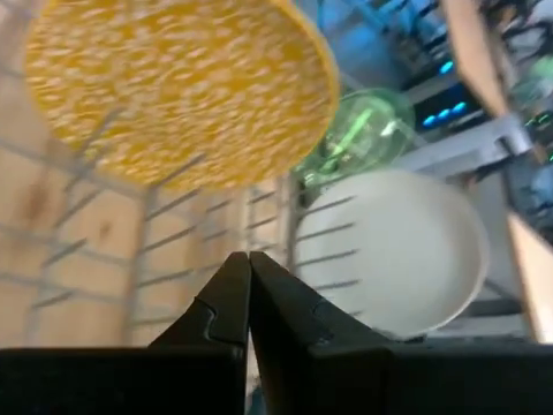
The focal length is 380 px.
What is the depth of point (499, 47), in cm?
293.1
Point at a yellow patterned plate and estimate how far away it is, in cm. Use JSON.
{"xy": [216, 73], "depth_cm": 25.6}
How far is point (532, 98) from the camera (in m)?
2.63
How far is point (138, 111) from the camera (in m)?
0.29
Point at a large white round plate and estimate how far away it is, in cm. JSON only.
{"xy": [415, 269], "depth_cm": 40.5}
